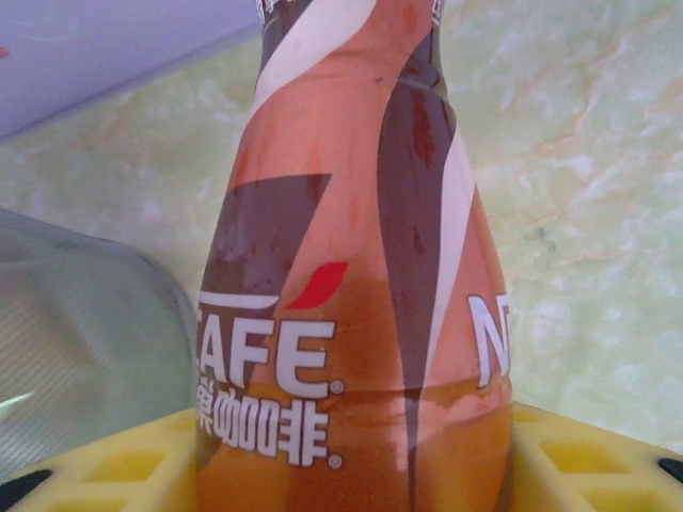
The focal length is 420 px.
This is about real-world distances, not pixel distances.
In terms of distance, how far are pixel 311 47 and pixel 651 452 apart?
8.1 cm

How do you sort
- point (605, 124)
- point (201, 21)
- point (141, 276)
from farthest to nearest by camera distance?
point (201, 21) → point (141, 276) → point (605, 124)

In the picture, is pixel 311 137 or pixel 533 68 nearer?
pixel 311 137

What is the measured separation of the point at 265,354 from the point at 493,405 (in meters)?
0.03

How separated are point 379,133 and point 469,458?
0.05 meters

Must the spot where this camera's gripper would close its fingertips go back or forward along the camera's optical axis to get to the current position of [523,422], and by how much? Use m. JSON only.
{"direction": "back", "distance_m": 0.021}

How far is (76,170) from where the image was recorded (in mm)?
363

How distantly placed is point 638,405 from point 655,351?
3.3 centimetres

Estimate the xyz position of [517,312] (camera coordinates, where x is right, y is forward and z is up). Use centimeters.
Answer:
(10.9, 26.1, -3.5)

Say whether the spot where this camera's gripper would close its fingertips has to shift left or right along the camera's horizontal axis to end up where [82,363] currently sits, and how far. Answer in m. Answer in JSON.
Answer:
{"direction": "left", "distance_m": 0.146}

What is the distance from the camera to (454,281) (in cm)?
6.0

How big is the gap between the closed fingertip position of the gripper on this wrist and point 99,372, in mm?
205

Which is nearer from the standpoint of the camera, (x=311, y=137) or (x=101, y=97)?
(x=311, y=137)

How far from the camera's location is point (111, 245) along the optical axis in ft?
1.04

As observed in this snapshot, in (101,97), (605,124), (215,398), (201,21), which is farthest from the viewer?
(101,97)

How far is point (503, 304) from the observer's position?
0.07 m

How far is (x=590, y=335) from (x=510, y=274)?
58 mm

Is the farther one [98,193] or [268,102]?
[98,193]

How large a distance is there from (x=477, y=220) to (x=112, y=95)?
15.90 inches

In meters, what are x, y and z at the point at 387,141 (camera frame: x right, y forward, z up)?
(0.006, 0.061, 0.017)

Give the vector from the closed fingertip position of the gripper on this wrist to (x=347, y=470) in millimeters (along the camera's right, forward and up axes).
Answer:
(-1, -41, 10)

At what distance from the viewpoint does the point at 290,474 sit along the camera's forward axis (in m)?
0.05

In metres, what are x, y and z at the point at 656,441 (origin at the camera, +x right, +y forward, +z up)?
(0.178, 0.234, -0.105)

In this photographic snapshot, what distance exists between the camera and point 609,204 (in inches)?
10.11

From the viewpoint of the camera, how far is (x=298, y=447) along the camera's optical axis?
0.05m

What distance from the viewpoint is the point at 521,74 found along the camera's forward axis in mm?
282

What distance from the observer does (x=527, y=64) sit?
28.2 cm
